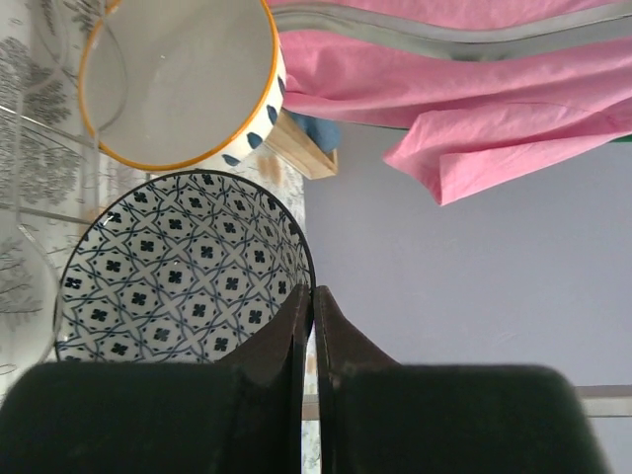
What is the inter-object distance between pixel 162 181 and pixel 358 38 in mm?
163

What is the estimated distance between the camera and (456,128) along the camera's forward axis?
39.0cm

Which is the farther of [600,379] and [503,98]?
[600,379]

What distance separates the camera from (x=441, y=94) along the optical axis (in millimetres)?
395

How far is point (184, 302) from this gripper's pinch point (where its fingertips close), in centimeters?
7.9

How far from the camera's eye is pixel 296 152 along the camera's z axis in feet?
1.815

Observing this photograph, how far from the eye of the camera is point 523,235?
60.6 centimetres

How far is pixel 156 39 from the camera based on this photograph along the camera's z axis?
0.708 ft

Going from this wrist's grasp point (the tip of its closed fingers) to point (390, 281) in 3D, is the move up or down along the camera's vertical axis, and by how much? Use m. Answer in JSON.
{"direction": "down", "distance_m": 0.050}

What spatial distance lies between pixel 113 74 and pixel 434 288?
551mm

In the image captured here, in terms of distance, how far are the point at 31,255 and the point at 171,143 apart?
0.320 feet

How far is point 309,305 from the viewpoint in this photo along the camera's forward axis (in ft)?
0.395

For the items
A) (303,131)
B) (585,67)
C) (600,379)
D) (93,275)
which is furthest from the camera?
(600,379)

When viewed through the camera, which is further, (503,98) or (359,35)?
(503,98)

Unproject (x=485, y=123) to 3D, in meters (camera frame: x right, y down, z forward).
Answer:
(0.169, -0.119, 0.386)

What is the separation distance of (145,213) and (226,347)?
7.5 centimetres

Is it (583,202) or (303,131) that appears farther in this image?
(583,202)

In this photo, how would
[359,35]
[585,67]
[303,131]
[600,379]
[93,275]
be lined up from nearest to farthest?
[93,275] → [359,35] → [585,67] → [303,131] → [600,379]

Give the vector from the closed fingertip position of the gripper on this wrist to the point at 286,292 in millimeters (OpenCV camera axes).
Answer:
(-11, 5, 32)

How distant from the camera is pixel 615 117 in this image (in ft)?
1.240

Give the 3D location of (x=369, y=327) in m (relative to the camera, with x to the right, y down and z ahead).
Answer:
(0.088, 0.147, 0.659)

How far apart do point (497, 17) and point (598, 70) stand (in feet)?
0.369

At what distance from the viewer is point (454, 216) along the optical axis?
63.7cm

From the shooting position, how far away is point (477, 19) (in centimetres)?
37.3

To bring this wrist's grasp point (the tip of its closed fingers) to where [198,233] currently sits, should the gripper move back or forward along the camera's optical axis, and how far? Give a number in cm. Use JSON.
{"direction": "forward", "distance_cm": 4.1}

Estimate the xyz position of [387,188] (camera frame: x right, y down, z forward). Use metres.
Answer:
(0.120, -0.094, 0.670)

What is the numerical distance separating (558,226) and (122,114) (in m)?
0.618
